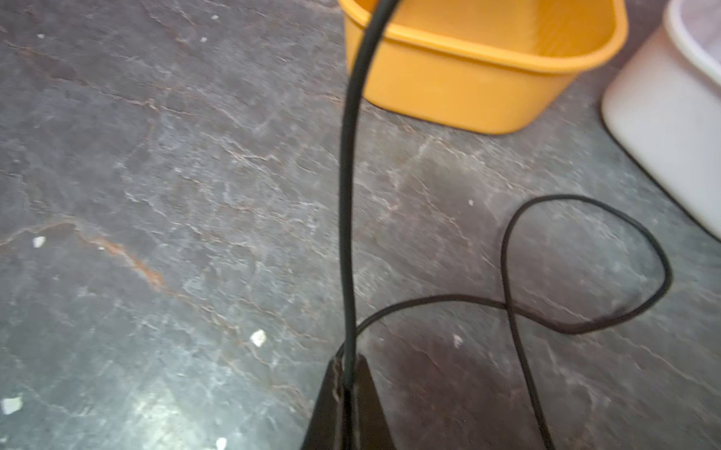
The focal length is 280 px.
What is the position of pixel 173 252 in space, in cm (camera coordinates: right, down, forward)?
(-11.0, 1.5, 15.6)

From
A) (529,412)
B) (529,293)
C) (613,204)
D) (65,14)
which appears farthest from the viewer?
(65,14)

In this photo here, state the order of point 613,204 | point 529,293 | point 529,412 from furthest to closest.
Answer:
point 613,204 > point 529,293 > point 529,412

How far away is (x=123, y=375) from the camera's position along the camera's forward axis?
0.13m

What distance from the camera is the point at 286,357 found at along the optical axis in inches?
5.58

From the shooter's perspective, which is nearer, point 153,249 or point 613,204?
point 153,249

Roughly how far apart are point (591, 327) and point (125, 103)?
331mm

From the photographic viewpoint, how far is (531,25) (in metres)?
0.24

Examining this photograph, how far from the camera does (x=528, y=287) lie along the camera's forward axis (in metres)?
0.17

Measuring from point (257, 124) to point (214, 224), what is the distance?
0.08 m

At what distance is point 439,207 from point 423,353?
0.08 m

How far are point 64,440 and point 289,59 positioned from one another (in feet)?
0.84

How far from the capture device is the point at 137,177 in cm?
17.2

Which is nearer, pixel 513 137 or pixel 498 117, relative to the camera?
pixel 498 117

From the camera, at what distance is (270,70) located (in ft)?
0.71

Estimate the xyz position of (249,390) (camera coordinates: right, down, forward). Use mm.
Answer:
(-55, 76, 135)

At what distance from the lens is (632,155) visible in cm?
20.3

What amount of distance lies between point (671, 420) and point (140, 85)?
0.38 meters

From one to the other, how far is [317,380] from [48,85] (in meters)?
0.28

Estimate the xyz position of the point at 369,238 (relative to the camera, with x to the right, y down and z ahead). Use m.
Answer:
(0.005, 0.007, 0.170)

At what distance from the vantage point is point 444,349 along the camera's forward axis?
15.0cm

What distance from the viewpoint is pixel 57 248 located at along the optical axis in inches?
5.95

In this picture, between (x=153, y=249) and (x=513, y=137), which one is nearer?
(x=153, y=249)
